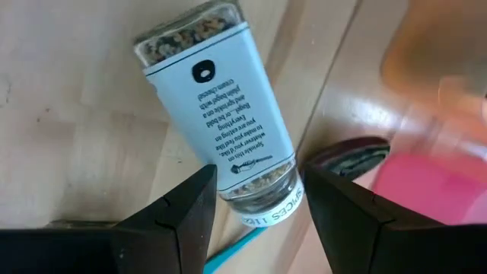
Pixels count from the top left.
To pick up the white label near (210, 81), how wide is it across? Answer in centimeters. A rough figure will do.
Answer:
4 centimeters
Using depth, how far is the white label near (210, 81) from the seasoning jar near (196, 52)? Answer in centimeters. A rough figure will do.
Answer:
1 centimeter
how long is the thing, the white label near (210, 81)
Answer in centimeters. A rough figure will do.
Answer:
6 centimeters
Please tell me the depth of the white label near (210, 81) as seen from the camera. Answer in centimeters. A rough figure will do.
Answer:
9 centimeters
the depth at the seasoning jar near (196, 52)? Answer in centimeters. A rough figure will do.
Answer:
9 centimeters
